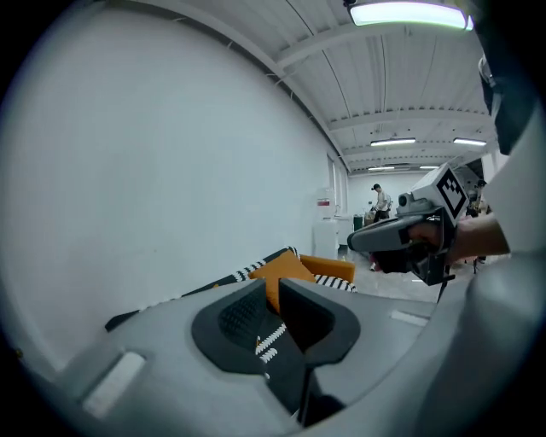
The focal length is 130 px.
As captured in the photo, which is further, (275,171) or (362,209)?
(362,209)

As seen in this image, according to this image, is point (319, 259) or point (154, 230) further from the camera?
point (319, 259)

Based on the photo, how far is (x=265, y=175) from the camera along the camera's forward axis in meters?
1.141

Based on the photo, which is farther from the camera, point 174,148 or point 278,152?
point 278,152

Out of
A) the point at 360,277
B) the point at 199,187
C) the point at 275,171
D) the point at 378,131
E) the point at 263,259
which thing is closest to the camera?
the point at 199,187

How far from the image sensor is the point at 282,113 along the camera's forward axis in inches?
55.01

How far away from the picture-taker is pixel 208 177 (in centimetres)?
72.8

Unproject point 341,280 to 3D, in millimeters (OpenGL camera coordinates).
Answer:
(650, -614, -1052)

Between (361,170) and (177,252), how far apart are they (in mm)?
6073

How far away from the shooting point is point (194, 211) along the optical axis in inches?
26.13

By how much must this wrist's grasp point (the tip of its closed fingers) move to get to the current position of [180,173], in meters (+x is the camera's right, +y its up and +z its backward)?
(-0.509, 0.281, -0.483)

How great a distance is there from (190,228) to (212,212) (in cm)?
16.3

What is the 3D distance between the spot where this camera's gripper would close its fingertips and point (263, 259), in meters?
1.024

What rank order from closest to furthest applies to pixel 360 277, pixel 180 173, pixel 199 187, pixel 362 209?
pixel 180 173, pixel 199 187, pixel 360 277, pixel 362 209

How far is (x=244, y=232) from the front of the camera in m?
0.946

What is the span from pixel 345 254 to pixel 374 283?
3.518 ft

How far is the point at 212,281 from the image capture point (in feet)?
2.380

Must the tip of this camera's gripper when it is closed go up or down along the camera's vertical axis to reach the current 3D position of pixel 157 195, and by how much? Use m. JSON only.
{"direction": "up", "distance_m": 0.150}

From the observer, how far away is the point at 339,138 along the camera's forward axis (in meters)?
3.131

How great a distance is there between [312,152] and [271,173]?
137.8 cm

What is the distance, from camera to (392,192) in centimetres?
400.3

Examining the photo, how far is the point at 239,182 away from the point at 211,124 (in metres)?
0.454

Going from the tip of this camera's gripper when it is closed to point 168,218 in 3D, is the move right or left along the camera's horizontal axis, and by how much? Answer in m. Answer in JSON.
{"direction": "left", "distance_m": 0.539}

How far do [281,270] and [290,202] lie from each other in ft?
2.530

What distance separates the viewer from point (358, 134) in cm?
277.2

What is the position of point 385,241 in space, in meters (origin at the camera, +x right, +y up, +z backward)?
(0.138, -0.032, -0.127)

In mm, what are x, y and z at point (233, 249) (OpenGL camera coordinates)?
(-276, -240, -862)
